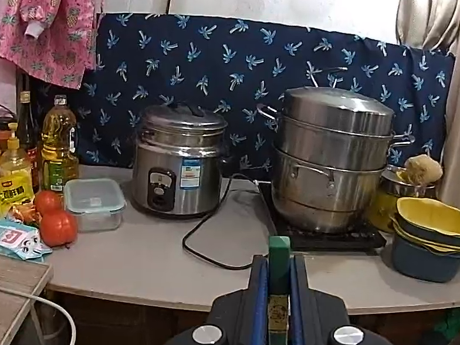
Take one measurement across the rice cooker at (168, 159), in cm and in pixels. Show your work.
Actual size ≈ 21.9 cm
Edges: (134, 157), (221, 163)
Size in the image = sqrt((221 - 134)^2 + (163 - 157)^2) = 87 px
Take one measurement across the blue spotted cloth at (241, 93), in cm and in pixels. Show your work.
Actual size ≈ 44.2 cm
Edges: (236, 158), (247, 20)
Size in the image = sqrt((247 - 236)^2 + (158 - 20)^2) = 138 px
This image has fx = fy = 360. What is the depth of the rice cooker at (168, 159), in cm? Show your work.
Distance from the camera = focal length * actual size / size in the image = 360 * 21.9 / 87 = 90.6 cm
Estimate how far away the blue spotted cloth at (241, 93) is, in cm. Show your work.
Distance from the camera = focal length * actual size / size in the image = 360 * 44.2 / 138 = 115.3 cm
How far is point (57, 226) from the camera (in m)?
0.652
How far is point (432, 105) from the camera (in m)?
1.100
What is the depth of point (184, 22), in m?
0.987
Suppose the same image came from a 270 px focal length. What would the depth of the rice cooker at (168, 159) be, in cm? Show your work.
Distance from the camera = focal length * actual size / size in the image = 270 * 21.9 / 87 = 68.0 cm
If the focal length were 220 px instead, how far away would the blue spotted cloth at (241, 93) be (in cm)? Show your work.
Distance from the camera = focal length * actual size / size in the image = 220 * 44.2 / 138 = 70.5 cm
